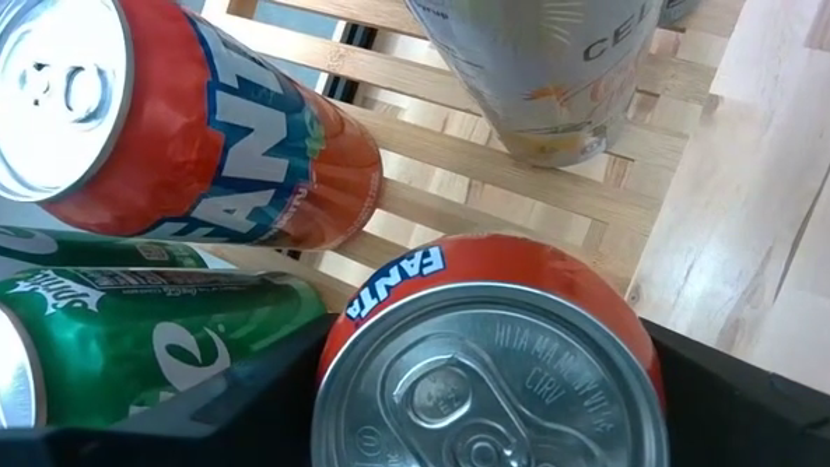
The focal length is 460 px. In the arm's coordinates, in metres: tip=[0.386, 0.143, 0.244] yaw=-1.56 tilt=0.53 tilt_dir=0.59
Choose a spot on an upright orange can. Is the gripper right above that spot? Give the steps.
Upright orange can: at (494, 365)
Where the gripper would land: (482, 334)
Offset right in the image ≈ 0.010 m
Offset up in the image ≈ -0.002 m
Image right, in the arm's axes = (cos(yaw), sin(yaw)) = (cos(-1.56), sin(-1.56)) = (0.011, -1.000)
Image up, in the arm's axes = (-sin(yaw), cos(yaw)) = (1.000, 0.011)
Move = offset right * image right + offset up * image up = 0.010 * (0.011, -1.000) + (-0.002) * (1.000, 0.011) = (-0.002, -0.010) m
Target = tip + move = (0.386, 0.143) + (-0.002, -0.010) = (0.384, 0.133) m
Distance to move = sqrt((-0.002)^2 + (-0.010)^2) = 0.010 m
Lined up (within 0.02 m)? 0.010 < 0.02, so yes
